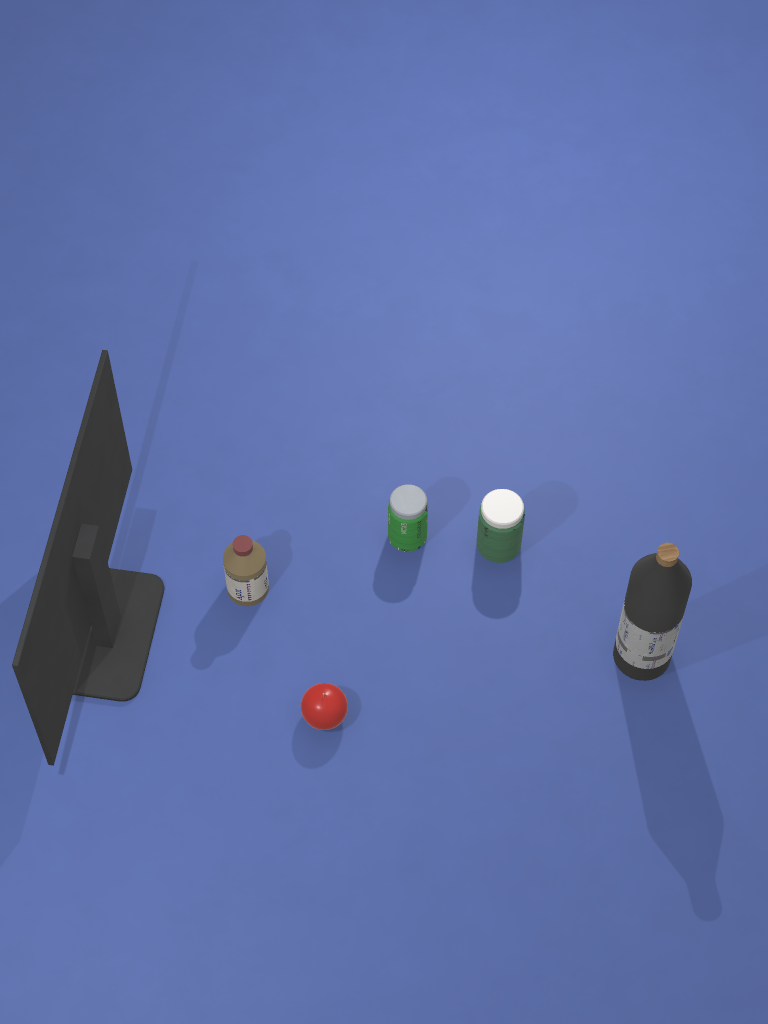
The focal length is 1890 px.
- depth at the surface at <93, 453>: 2.70 meters
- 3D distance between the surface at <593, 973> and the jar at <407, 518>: 0.73 meters
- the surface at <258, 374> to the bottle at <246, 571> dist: 0.45 meters
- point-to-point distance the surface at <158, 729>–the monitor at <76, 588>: 0.26 meters
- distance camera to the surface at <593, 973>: 2.63 meters
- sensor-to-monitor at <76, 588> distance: 2.71 meters
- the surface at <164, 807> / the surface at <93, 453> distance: 0.53 meters
